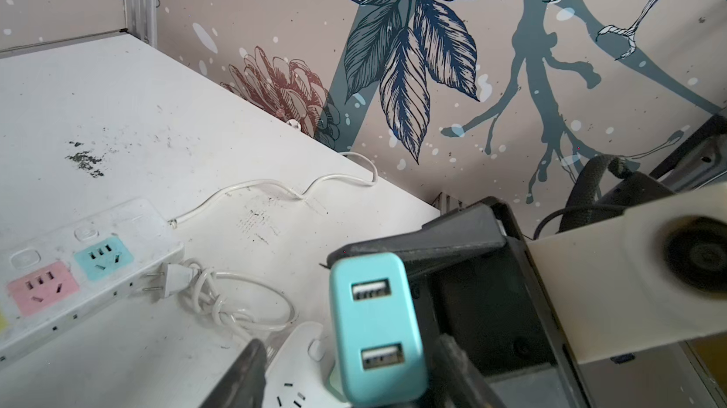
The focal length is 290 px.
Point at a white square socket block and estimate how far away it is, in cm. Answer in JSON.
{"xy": [132, 222], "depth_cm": 30.0}
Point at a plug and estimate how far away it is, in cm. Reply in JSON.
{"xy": [173, 280], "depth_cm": 28.5}
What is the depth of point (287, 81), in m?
0.602
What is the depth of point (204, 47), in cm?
62.3
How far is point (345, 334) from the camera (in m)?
0.089
